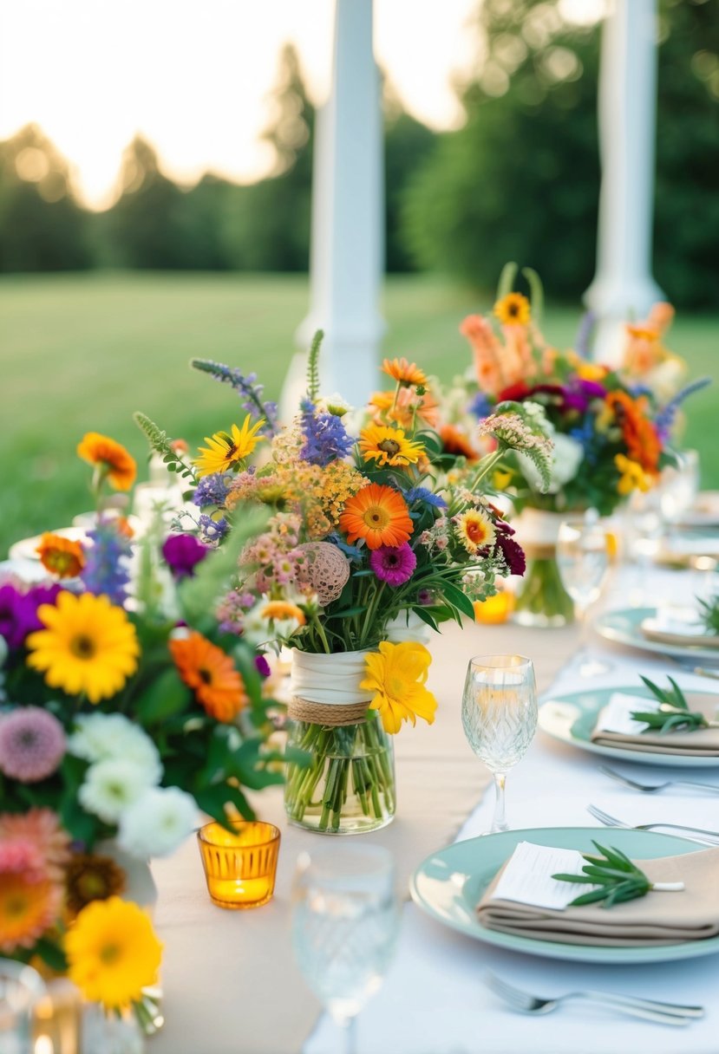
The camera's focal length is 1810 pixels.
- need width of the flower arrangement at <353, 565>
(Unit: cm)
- 31.0 centimeters
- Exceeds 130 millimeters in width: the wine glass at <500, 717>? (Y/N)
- N
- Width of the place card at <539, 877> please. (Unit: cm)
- 7.0 centimeters
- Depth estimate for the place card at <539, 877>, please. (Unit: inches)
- 58.6 inches
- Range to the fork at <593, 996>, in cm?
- 137.5 centimeters
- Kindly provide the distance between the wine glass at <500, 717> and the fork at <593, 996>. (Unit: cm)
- 30.6 centimeters
